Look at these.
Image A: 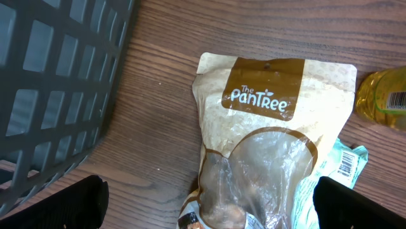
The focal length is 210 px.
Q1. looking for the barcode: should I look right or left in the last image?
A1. right

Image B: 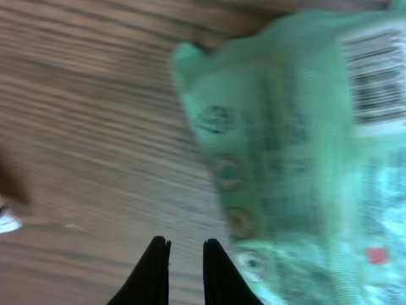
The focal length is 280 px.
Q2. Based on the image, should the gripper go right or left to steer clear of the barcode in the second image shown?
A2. left

